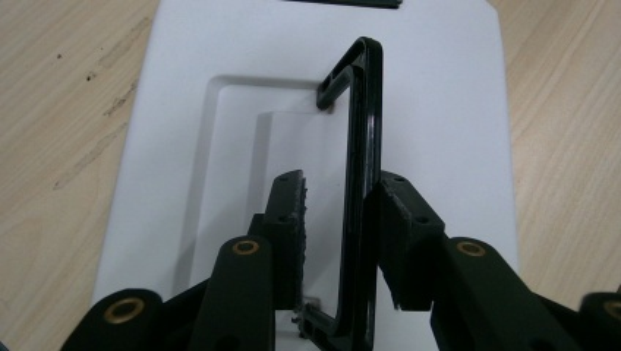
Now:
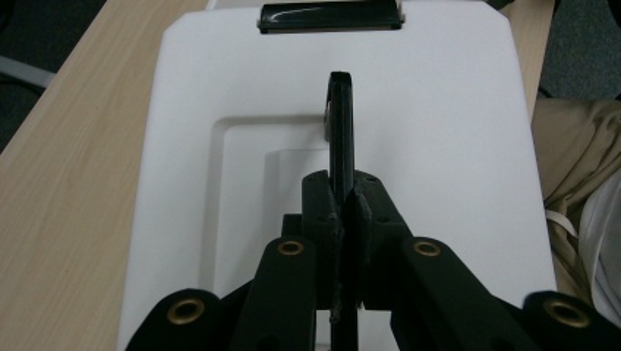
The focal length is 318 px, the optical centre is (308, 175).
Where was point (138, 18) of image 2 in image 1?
out of view
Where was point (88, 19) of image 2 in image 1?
out of view
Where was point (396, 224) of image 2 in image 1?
on the gripper
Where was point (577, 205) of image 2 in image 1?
out of view
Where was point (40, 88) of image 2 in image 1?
out of view
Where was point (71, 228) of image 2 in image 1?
out of view
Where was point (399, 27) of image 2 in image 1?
moved
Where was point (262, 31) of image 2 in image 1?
out of view
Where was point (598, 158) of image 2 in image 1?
out of view
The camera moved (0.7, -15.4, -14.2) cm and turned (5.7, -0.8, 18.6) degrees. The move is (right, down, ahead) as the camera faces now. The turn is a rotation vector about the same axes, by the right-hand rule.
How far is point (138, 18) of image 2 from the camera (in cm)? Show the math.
Match in image 1: out of view, so can't triangulate
Depth ≈ 45.8 cm
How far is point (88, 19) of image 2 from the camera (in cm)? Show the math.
Match in image 1: out of view, so can't triangulate
Depth ≈ 145.9 cm
